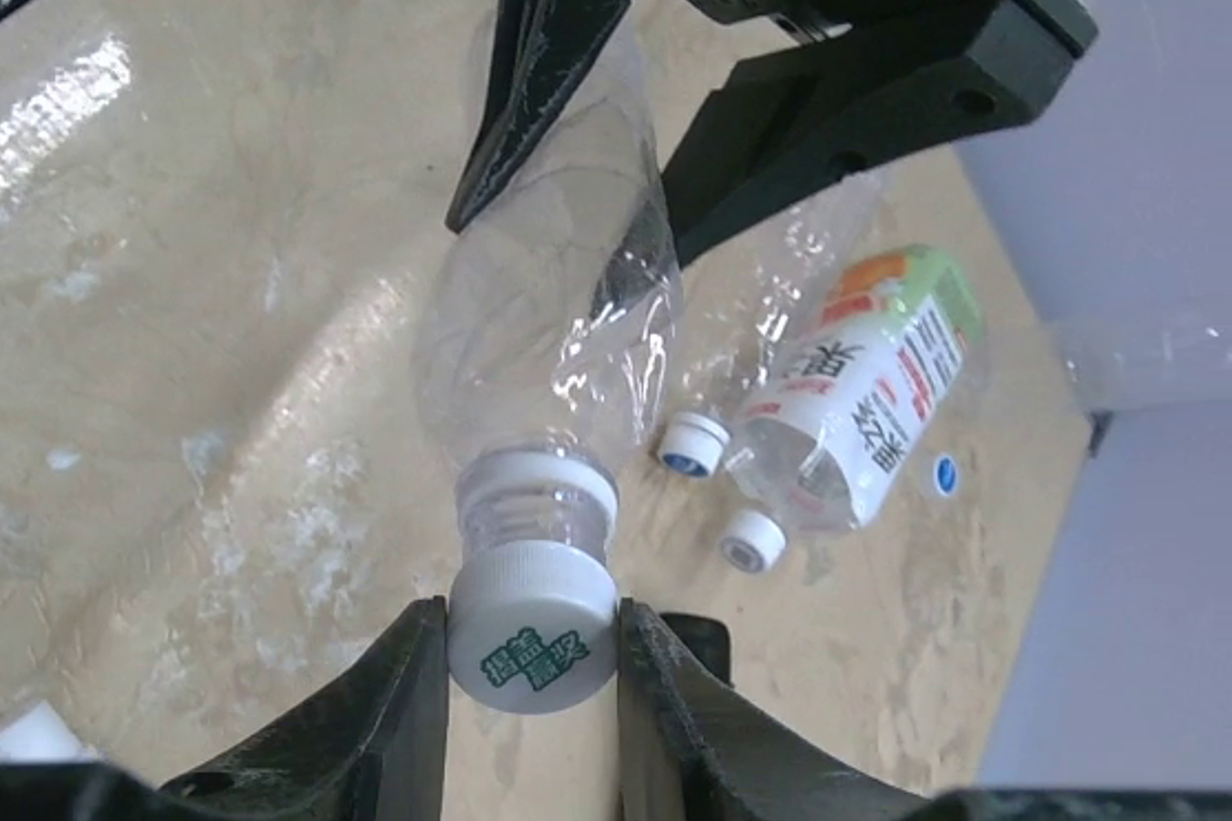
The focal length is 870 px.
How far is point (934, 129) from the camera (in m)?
0.168
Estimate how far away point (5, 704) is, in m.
0.281
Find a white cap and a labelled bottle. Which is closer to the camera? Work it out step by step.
White cap: at (531, 620), depth ≈ 13.6 cm
Labelled bottle: at (826, 437), depth ≈ 42.6 cm
Depths: 13.6 < 42.6
Closer: white cap
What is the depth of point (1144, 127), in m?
0.629
